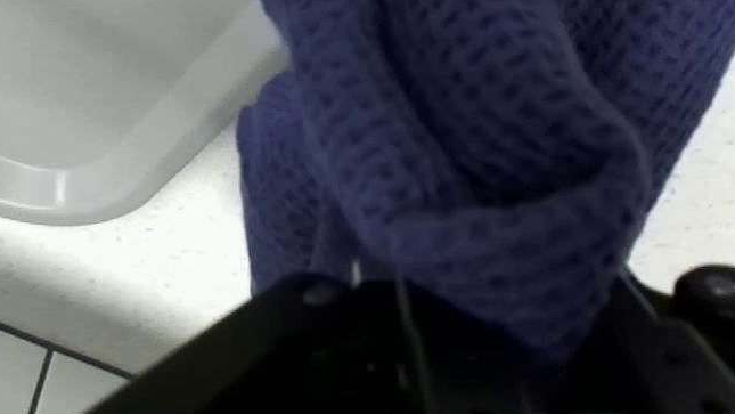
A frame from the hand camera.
- lens-to-point at (603, 243) distance (cm): 11.1
- farther target (the point at (133, 302), the point at (33, 151)): point at (133, 302)
- the point at (133, 302) to the point at (168, 226) straight line (cm): 7.0
